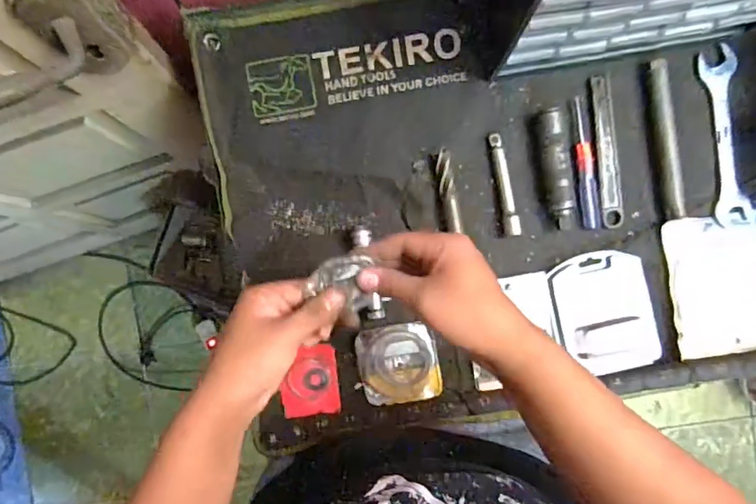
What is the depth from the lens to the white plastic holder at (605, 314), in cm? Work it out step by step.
Edge pixels: (588, 252), (619, 373)
Actual size across the view: about 14.6 cm
Size in the image = sqrt((619 - 588)^2 + (373 - 252)^2) = 125 px
Focal length: about 520 px
Distance = focal length * actual size / size in the image = 520 * 14.6 / 125 = 60.7 cm
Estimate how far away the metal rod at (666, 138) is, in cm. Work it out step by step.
Edge pixels: (655, 58), (675, 219)
Actual size across the view: about 18.6 cm
Size in the image = sqrt((675 - 655)^2 + (219 - 58)^2) = 162 px
Distance = focal length * actual size / size in the image = 520 * 18.6 / 162 = 59.7 cm
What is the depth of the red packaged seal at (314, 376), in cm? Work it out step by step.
Edge pixels: (311, 346), (311, 417)
Actual size across the view: about 8.5 cm
Size in the image = 417 - 346 = 71 px
Distance = focal length * actual size / size in the image = 520 * 8.5 / 71 = 62.3 cm
